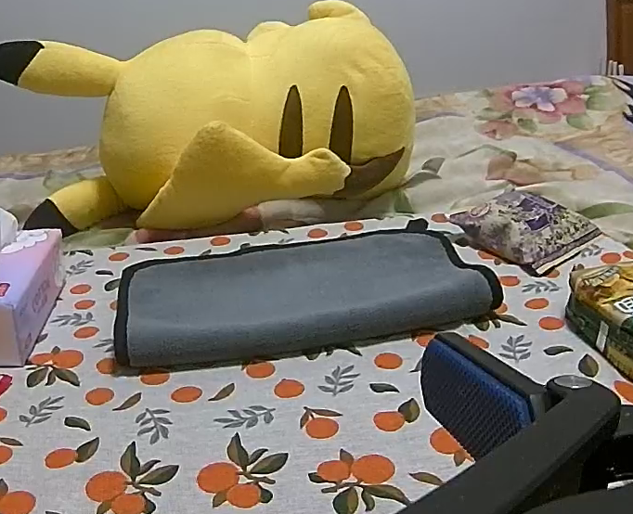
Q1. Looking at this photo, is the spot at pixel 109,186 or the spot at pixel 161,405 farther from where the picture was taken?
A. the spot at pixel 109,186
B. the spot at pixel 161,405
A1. A. the spot at pixel 109,186

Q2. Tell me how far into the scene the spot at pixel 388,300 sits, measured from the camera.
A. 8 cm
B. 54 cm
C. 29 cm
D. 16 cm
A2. B. 54 cm

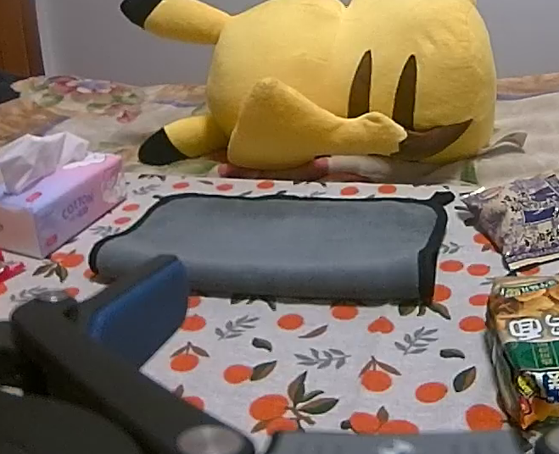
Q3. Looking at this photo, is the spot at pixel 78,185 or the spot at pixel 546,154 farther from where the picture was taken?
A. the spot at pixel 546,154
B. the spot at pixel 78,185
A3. A. the spot at pixel 546,154

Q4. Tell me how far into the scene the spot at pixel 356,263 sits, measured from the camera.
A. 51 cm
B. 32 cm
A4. A. 51 cm

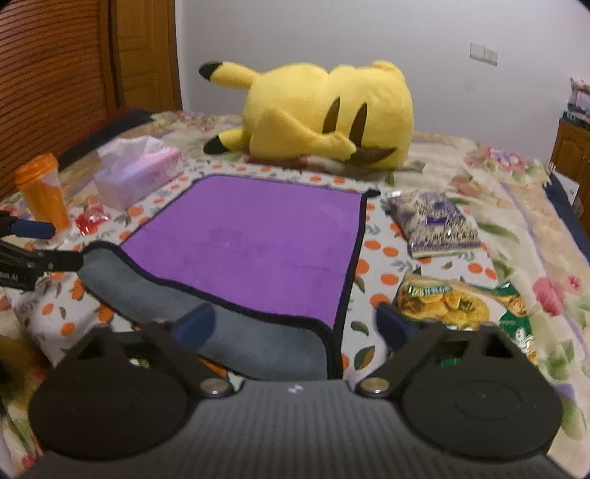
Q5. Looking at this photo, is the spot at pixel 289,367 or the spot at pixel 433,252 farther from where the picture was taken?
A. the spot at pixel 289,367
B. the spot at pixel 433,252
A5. B. the spot at pixel 433,252

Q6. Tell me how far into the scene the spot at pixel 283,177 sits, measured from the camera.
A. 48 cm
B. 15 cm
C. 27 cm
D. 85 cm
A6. A. 48 cm

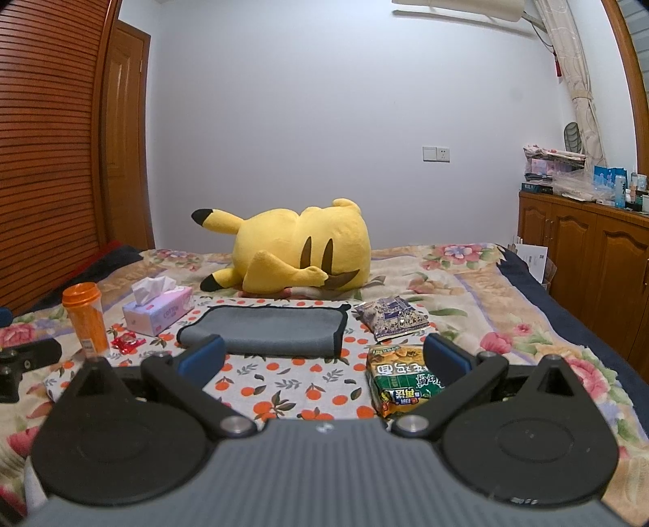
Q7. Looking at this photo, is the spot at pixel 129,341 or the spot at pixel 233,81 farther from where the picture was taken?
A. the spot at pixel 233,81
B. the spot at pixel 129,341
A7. A. the spot at pixel 233,81

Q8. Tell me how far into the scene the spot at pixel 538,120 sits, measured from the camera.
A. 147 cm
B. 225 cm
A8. A. 147 cm

